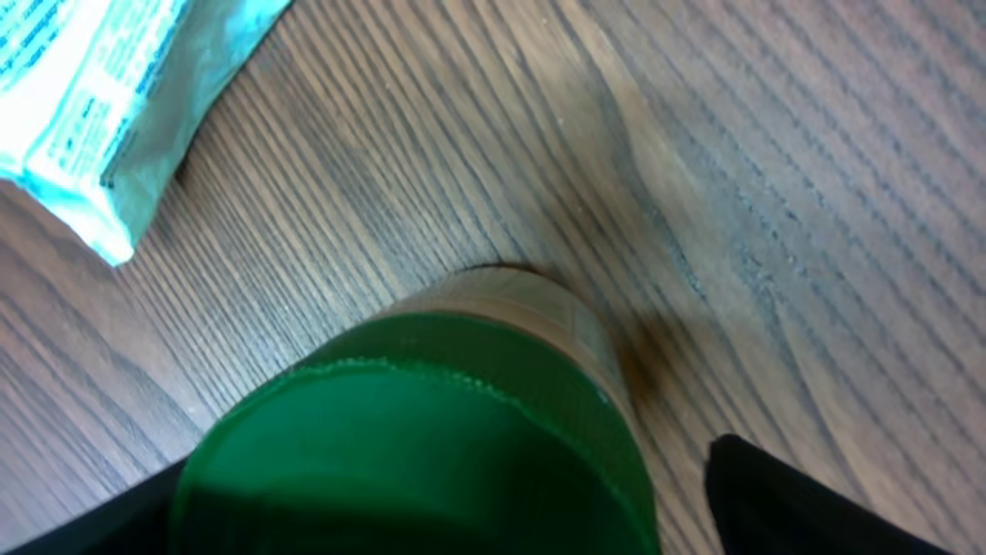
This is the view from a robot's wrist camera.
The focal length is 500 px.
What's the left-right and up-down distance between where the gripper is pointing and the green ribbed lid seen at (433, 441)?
Slide 0.6 cm left and 3.1 cm up.
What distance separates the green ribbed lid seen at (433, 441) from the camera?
I'd estimate 5.6 cm.
